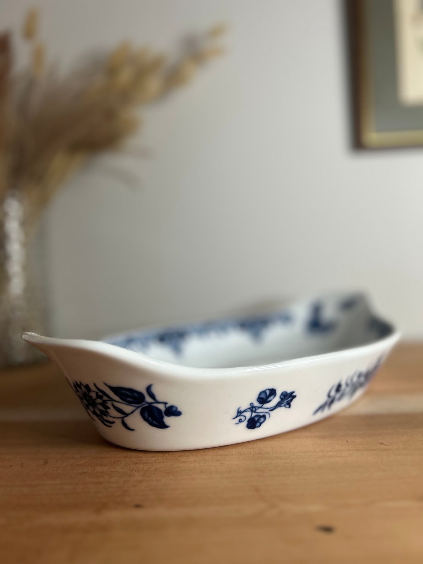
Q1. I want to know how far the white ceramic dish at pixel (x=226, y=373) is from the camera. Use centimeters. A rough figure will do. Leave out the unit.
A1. 37

